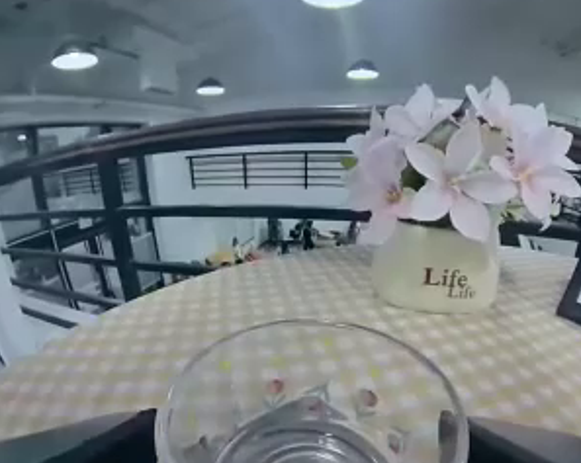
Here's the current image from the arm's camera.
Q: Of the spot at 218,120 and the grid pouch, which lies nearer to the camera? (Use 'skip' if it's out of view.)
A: skip
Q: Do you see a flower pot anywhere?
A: yes
